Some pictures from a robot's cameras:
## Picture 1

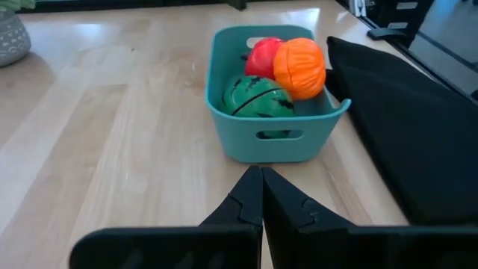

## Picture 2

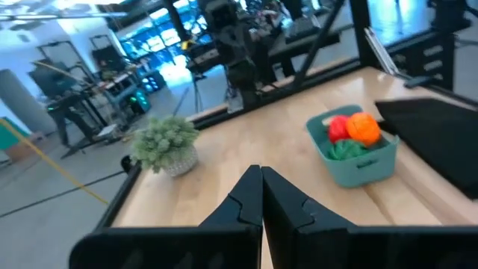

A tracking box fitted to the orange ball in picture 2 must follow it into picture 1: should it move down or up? up
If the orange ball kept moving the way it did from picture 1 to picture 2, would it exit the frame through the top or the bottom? the bottom
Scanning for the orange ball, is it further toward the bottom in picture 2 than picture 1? yes
